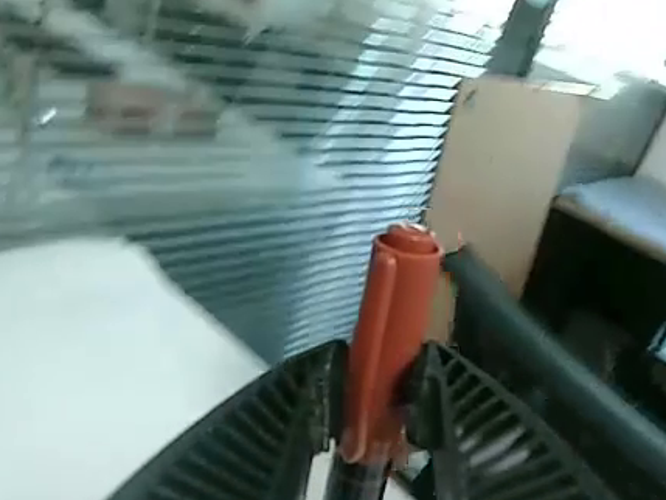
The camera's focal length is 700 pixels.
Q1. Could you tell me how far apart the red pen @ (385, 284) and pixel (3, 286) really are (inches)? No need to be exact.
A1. 26 inches

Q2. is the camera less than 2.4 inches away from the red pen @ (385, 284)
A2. No

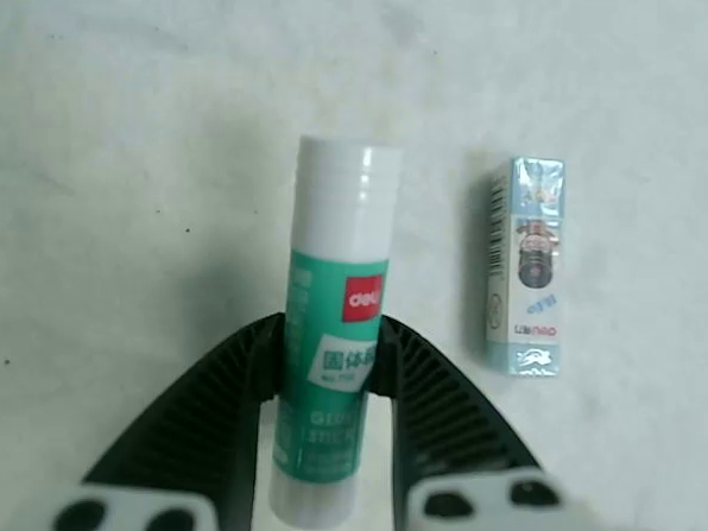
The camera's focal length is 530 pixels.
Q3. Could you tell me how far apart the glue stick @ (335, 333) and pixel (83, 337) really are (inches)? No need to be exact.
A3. 3 inches

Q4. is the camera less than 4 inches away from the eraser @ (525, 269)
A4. No

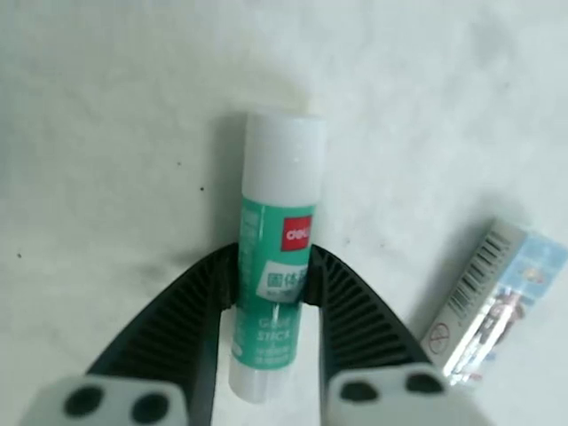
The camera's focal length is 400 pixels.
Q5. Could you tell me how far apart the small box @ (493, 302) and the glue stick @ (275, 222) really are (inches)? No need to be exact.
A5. 3 inches

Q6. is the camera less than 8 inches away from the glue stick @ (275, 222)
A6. Yes

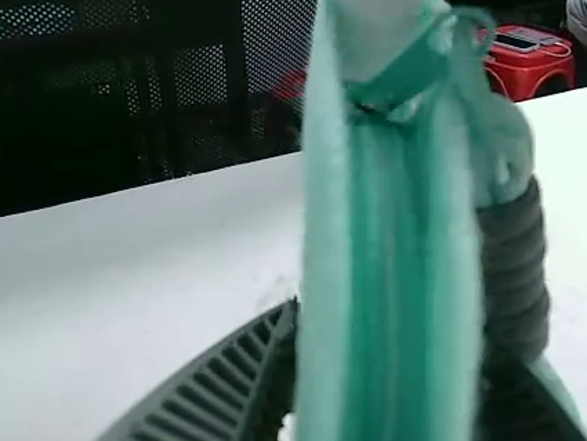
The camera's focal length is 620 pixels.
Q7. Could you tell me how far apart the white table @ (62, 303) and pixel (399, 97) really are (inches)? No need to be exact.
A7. 13 inches

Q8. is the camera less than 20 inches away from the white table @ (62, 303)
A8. Yes

